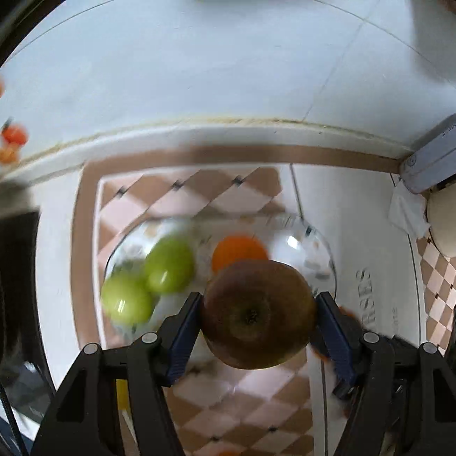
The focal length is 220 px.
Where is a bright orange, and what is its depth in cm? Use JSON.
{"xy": [238, 247], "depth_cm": 21.0}
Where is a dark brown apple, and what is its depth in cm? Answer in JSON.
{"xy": [257, 312], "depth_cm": 8.8}
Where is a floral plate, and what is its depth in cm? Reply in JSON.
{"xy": [313, 245], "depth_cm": 26.3}
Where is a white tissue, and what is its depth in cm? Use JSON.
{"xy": [406, 210], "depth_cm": 33.1}
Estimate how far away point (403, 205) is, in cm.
33.1
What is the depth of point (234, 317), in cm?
8.8
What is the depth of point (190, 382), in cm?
21.2
